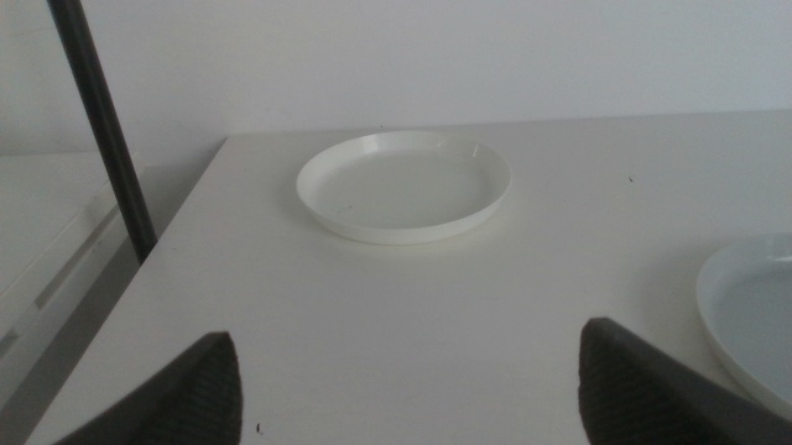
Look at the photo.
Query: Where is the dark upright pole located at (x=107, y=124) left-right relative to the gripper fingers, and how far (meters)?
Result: Left: 0.209 m.
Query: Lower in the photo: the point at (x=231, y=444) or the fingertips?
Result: The point at (x=231, y=444).
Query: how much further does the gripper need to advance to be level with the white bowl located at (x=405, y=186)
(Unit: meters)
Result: 0.390 m.
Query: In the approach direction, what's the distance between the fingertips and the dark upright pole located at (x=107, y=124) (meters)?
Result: 0.303 m.
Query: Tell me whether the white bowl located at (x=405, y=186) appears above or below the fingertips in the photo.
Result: Above.
